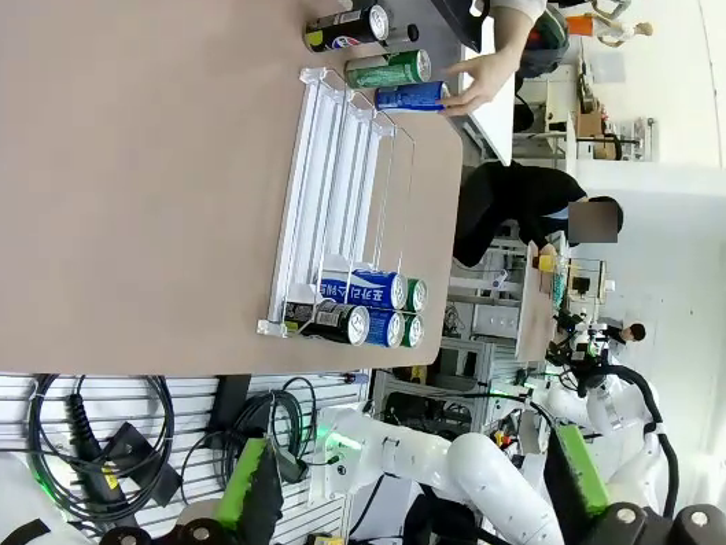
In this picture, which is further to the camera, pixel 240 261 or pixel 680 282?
pixel 680 282

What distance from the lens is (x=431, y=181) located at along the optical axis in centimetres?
108.5

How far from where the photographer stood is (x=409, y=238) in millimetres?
1008

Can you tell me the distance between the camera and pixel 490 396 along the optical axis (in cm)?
237.7

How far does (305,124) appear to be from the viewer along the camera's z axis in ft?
2.225

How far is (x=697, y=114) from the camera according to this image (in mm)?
4138

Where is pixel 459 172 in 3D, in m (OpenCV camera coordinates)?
(0.241, -0.254, 1.226)

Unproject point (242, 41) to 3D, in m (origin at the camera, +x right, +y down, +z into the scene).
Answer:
(-0.152, -0.287, 0.563)

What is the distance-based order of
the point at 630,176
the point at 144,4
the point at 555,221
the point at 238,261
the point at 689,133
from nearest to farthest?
the point at 144,4, the point at 238,261, the point at 555,221, the point at 630,176, the point at 689,133

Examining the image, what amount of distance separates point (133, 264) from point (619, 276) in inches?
206.94

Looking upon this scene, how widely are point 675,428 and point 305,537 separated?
15.637 ft

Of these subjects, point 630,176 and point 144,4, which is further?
point 630,176

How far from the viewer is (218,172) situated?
1.843ft

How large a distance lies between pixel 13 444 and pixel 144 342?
0.739ft

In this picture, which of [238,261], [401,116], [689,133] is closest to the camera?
[238,261]

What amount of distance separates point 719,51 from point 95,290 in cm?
586.4

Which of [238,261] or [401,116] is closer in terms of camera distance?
[238,261]

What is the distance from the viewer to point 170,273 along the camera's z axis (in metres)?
0.516

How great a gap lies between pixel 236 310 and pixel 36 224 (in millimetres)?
284

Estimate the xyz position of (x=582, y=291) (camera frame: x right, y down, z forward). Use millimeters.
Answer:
(1502, 126, 3181)

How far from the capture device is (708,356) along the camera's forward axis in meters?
4.170

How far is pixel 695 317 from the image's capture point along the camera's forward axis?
169.54 inches

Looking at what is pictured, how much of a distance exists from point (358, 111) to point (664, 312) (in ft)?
16.090
